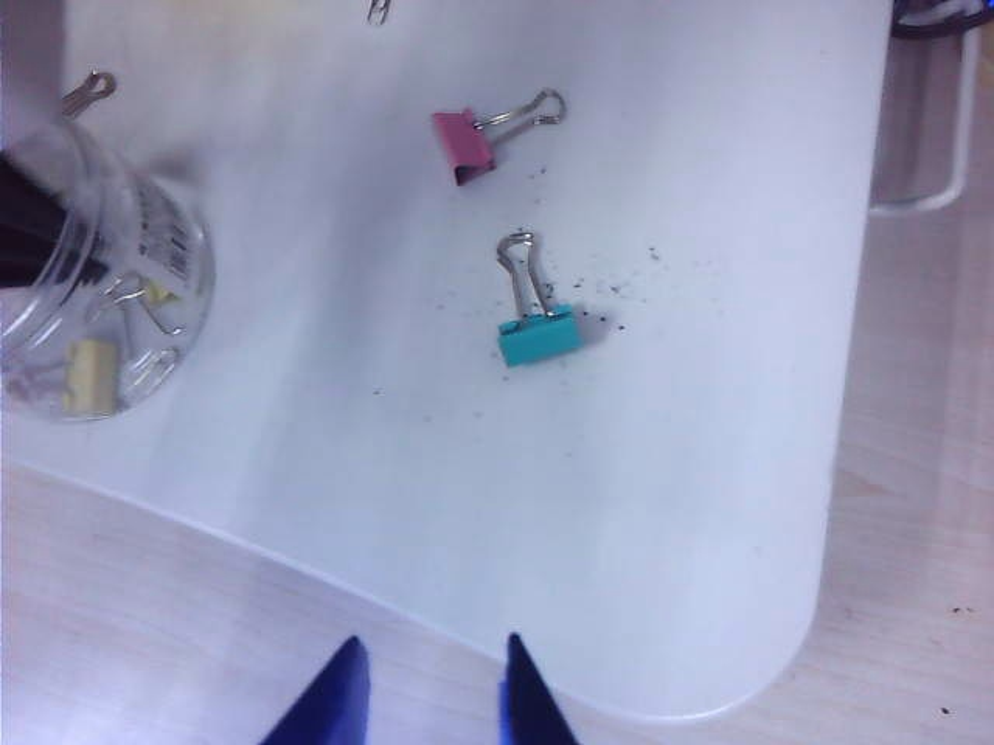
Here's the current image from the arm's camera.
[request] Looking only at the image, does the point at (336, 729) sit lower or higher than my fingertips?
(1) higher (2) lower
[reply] (2)
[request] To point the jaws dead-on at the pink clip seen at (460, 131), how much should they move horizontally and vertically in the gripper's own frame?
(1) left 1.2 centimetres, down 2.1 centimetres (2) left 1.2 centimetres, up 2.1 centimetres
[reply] (2)
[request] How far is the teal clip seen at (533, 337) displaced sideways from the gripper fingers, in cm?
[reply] right 1.5 centimetres
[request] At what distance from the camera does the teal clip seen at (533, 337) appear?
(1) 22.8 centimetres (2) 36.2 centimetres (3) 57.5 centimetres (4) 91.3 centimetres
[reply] (1)
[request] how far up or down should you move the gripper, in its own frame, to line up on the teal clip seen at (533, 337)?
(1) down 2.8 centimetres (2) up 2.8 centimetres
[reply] (1)
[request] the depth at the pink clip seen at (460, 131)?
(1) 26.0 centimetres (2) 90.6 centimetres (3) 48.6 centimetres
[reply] (1)
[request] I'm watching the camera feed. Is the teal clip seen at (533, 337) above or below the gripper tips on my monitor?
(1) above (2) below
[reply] (1)
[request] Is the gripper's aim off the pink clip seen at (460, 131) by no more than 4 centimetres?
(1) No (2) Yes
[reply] (2)
